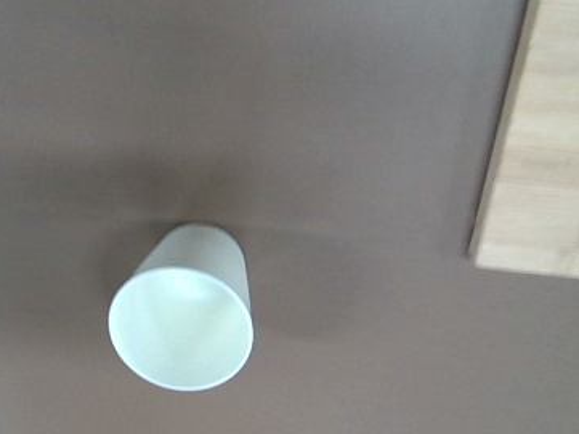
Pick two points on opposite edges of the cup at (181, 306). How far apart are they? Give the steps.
Actual span ~ 9.7 cm
Endpoints: (181, 226), (181, 389)
Span in the image = 389 - 226 = 163 px
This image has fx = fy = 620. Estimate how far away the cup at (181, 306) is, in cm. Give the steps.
Depth = focal length * actual span / span in the image = 620 * 9.7 / 163 = 36.9 cm
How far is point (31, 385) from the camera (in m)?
0.455
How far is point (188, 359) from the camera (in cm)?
36.2
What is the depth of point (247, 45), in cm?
33.9
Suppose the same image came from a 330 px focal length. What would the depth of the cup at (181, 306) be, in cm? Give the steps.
Depth = focal length * actual span / span in the image = 330 * 9.7 / 163 = 19.6 cm
